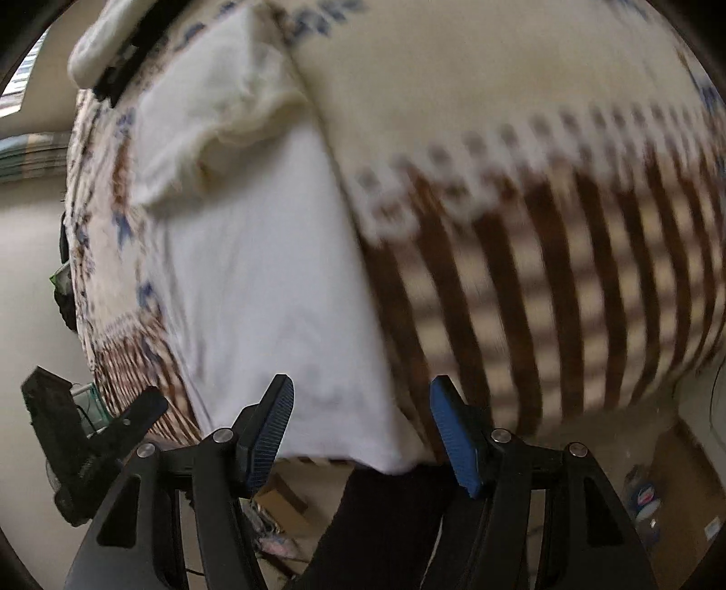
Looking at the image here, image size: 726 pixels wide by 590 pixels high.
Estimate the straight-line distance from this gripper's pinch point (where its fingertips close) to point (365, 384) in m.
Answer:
0.043

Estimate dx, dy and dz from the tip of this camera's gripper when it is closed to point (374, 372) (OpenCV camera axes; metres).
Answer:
(0.003, 0.003, 0.038)

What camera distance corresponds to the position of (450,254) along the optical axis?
14.7cm

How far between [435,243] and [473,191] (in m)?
0.037

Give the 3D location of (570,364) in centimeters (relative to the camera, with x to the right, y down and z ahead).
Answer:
(11.9, 3.3, 13.2)

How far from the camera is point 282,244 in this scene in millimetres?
173

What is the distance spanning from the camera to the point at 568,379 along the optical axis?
13.4cm

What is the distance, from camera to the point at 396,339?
169mm

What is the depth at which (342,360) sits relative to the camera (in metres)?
0.173

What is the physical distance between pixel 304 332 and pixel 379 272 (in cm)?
6.3

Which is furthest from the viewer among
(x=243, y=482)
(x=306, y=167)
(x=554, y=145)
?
(x=306, y=167)

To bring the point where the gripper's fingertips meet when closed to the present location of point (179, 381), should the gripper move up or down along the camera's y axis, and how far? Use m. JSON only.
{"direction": "down", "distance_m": 0.049}

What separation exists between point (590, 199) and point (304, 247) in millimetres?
171

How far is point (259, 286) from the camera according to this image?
0.188 metres

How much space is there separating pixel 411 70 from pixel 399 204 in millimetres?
89

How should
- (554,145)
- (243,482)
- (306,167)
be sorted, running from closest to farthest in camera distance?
(243,482)
(554,145)
(306,167)

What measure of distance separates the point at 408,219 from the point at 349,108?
8.1 cm

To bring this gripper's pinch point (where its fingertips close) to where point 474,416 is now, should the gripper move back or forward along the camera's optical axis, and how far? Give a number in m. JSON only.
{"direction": "back", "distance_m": 0.043}

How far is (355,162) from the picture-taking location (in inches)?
5.94

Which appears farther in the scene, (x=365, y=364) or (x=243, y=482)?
(x=365, y=364)

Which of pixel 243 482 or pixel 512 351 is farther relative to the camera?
pixel 512 351

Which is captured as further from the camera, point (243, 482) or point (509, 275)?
point (509, 275)

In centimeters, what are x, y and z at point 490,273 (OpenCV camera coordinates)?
(6.6, -1.8, 14.1)

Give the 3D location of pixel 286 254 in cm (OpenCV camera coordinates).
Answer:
(-5.2, -3.4, 17.3)

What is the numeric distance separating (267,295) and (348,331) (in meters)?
0.065

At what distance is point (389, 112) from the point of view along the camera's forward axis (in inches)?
5.34

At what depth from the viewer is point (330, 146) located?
0.501 ft
